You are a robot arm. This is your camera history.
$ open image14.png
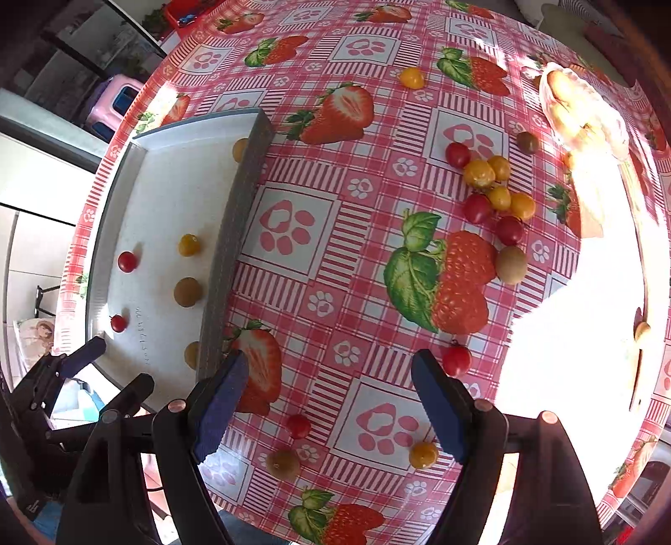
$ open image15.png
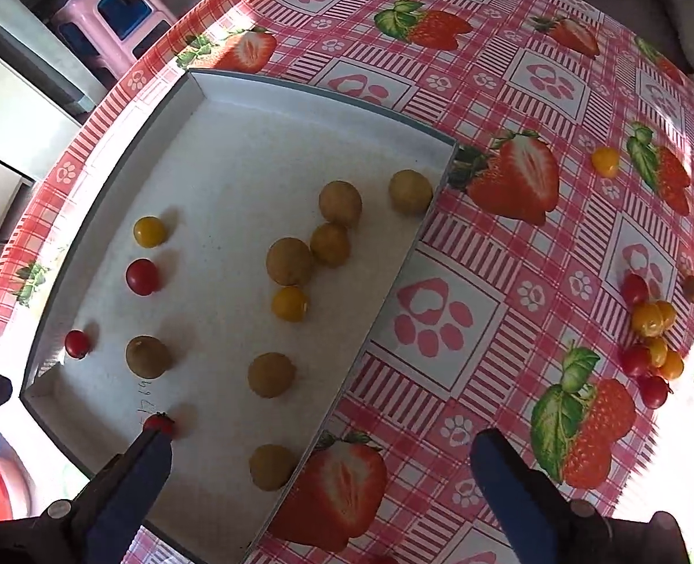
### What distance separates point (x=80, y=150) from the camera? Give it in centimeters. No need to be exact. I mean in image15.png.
21

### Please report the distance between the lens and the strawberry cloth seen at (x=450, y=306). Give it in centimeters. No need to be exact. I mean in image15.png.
20

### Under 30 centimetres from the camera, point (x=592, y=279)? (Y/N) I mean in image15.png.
Y.

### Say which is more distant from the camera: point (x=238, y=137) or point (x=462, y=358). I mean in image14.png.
point (x=238, y=137)

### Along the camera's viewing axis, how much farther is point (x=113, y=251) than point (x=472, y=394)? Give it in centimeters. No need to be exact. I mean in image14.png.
8

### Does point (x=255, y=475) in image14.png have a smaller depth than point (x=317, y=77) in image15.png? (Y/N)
Y.

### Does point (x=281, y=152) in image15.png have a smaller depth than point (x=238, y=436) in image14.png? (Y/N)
N.

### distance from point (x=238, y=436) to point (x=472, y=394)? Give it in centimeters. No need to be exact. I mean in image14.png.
20

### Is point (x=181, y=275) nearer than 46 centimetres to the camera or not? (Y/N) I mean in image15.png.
Y.

